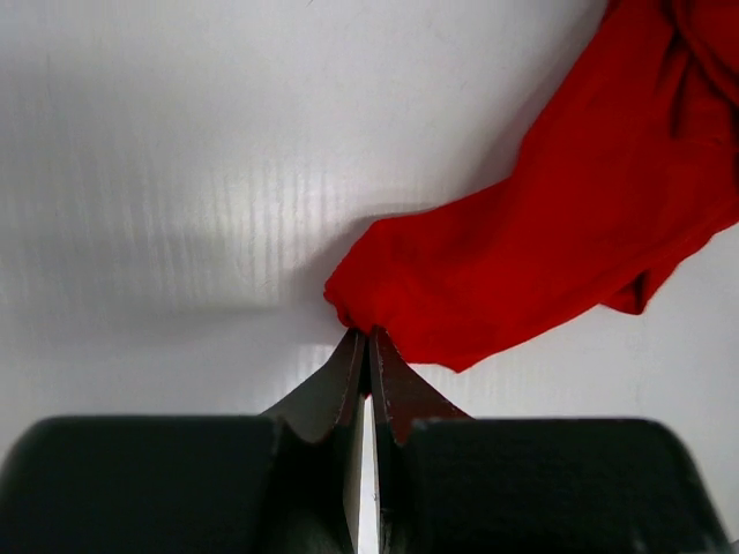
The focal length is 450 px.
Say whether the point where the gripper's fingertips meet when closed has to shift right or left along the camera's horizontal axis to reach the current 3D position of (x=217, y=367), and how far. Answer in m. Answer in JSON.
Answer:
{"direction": "left", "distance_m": 0.053}

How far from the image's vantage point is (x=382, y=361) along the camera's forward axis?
108mm

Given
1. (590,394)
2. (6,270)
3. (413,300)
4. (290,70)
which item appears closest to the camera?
(6,270)

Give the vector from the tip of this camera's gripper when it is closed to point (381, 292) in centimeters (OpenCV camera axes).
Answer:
(0.5, -1.4, 2.2)

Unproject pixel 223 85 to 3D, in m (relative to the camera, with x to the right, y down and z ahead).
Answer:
(-0.049, -0.065, 0.148)

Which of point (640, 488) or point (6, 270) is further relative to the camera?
point (6, 270)

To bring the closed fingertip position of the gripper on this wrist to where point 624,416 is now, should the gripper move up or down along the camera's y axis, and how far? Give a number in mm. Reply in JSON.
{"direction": "down", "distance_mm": 60}

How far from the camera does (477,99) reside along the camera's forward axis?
19.0 centimetres

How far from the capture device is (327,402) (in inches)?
3.32

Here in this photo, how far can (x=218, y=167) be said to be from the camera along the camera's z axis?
0.151 m

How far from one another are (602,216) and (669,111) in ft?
0.203

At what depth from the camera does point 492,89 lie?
19.2 cm

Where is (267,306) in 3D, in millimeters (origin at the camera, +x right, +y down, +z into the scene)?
(-38, 8, 165)

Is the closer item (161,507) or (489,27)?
(161,507)

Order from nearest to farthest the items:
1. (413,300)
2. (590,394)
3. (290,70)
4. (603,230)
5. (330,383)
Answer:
(330,383) → (290,70) → (413,300) → (603,230) → (590,394)

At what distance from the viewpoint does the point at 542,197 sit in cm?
19.7

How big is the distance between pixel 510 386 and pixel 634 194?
11.0cm

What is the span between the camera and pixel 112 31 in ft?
0.438

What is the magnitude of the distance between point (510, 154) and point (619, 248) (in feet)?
0.238

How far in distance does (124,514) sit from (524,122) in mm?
211

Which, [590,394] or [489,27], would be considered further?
[590,394]

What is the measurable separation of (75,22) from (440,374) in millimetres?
180

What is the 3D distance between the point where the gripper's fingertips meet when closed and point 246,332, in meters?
0.045

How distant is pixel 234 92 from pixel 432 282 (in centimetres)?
9.8

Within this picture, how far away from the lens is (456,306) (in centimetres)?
18.5

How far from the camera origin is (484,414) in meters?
0.218

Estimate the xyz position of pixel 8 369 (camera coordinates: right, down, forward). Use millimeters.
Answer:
(-109, 26, 135)
